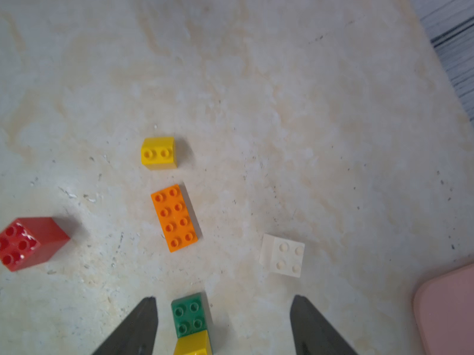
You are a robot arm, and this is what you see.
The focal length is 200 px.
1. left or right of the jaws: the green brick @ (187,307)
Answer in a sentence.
Relative to my fingers, the green brick @ (187,307) is on my left.
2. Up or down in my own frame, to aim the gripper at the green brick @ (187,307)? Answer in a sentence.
To aim directly at the green brick @ (187,307), the end effector must shift, in its own frame, down.
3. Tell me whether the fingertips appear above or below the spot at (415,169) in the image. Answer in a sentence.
In the image, the fingertips are below the spot at (415,169).
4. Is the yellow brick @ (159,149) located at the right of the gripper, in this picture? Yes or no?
no
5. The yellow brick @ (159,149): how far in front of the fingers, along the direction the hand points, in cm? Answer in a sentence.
Along the tool axis, the yellow brick @ (159,149) sits beyond the tool tip by 13.3 centimeters.
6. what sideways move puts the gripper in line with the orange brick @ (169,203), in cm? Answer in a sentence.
Compared with the fingertips, the orange brick @ (169,203) sits off to the side by 6.3 centimeters left.
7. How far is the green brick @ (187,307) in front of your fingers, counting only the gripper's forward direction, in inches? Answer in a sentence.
The remaining forward travel before the fingers are even with the green brick @ (187,307) is 2.8 inches.
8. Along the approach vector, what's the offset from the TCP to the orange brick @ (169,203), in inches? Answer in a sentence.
Looking down the gripper's axis, the fingertips are behind the orange brick @ (169,203) by 4.8 inches.
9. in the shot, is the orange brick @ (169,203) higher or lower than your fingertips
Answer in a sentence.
In the shot, the orange brick @ (169,203) appears higher than the fingertips.
